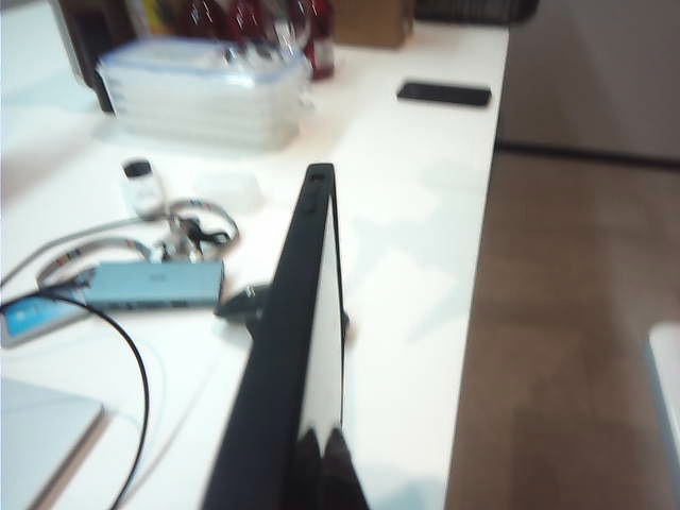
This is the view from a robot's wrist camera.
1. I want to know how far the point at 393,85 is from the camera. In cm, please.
95cm.
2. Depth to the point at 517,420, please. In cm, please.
121cm.
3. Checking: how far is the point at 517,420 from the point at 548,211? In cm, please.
94cm.
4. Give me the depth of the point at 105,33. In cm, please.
79cm.
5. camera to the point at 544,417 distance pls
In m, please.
1.21m.
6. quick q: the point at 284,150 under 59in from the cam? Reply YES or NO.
YES.
